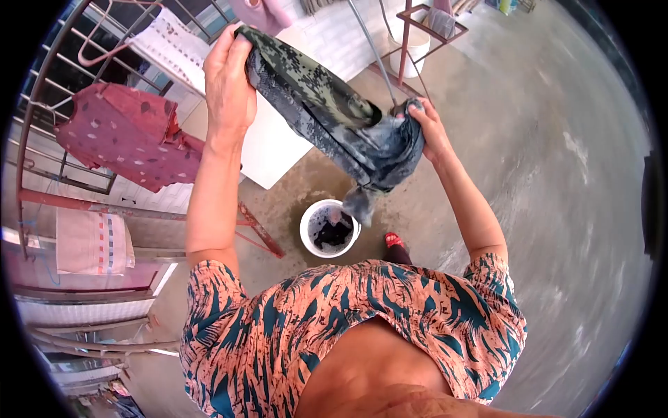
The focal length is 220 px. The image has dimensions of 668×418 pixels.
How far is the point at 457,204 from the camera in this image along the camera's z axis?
36.0 cm

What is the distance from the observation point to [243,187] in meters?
1.58

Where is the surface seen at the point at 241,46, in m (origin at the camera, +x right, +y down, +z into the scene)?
(-0.089, -0.158, 0.156)

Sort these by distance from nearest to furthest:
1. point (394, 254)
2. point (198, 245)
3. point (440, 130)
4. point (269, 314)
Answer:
point (269, 314) < point (198, 245) < point (440, 130) < point (394, 254)

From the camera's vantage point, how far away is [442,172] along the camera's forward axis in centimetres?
37.0

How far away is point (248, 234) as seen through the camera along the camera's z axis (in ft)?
4.52

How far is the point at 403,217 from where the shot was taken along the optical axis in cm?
129.8

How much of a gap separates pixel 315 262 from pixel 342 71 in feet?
4.45

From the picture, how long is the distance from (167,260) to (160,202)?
2.221 ft

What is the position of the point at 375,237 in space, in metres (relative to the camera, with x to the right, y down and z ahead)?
(0.282, 0.201, 1.323)

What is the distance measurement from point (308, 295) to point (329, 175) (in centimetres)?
120.0

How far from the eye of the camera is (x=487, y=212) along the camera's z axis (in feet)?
1.04

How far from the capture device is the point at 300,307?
249 mm

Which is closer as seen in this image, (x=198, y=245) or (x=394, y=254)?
(x=198, y=245)

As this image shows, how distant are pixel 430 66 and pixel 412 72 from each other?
413 mm

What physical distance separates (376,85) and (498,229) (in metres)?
1.45

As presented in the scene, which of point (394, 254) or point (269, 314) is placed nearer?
point (269, 314)

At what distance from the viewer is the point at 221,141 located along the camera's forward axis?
207 mm

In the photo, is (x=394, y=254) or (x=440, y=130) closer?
(x=440, y=130)

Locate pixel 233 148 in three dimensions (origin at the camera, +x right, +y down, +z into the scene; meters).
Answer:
(-0.118, -0.069, 0.236)

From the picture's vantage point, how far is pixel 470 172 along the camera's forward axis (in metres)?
1.24

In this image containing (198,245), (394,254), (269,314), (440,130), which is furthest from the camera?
(394,254)

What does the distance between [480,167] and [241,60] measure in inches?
61.88
